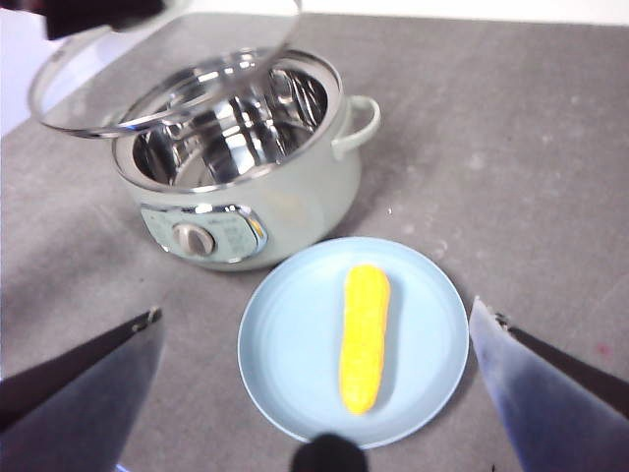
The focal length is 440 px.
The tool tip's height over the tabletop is 0.250 m.
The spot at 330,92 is 0.129 m above the tabletop.
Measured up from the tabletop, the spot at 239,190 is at 0.124 m.
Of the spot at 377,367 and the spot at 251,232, the spot at 377,367 is lower.
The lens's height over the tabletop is 0.367 m.
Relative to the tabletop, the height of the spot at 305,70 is 0.124 m.
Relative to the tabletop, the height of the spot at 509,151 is 0.000 m.
